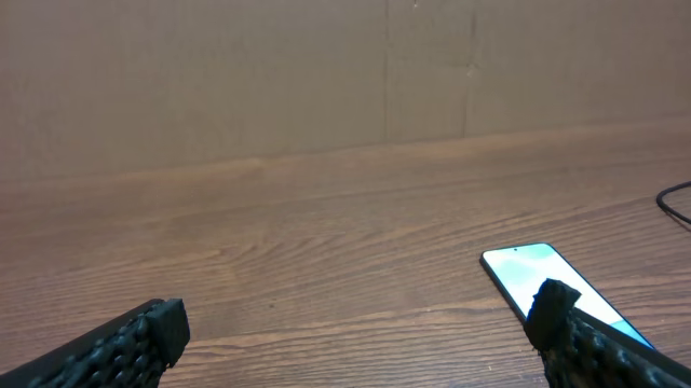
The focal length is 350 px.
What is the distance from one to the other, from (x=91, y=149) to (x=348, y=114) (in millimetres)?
438

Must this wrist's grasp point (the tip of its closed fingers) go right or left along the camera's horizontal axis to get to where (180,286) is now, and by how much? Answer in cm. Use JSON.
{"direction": "left", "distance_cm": 16.6}

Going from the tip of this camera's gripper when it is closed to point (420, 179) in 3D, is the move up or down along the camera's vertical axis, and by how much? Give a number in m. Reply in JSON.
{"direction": "up", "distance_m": 0.056}

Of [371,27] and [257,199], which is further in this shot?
[371,27]

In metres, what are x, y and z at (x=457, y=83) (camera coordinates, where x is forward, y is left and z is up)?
(0.604, -0.191, 0.193)

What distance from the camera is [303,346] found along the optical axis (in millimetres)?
283

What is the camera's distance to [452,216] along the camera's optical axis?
0.430 metres

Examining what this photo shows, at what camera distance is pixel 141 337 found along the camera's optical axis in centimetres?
8.3

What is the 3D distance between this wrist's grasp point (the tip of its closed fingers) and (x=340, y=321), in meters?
0.220

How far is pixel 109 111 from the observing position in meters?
0.562

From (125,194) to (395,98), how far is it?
459 millimetres

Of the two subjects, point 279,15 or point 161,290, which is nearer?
point 161,290

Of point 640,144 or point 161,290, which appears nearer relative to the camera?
point 161,290

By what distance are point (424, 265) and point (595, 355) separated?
293 mm

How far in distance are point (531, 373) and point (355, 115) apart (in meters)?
0.462

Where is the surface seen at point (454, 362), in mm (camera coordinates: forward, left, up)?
(263, -81, -127)

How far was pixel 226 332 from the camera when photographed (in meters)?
0.299

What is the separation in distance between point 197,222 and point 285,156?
213 mm

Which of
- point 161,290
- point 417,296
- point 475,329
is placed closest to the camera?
point 475,329

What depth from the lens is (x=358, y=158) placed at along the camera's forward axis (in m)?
0.589

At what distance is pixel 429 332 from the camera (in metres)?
0.287

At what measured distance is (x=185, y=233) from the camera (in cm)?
43.3

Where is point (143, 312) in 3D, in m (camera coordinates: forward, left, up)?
(0.085, 0.050, -0.029)

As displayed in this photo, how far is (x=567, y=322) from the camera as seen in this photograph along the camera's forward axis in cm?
7.8

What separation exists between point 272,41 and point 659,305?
56.3 centimetres

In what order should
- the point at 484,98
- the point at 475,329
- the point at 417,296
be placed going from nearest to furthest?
the point at 475,329, the point at 417,296, the point at 484,98

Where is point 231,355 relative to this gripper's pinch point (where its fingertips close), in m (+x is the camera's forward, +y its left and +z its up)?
(0.185, 0.091, -0.095)
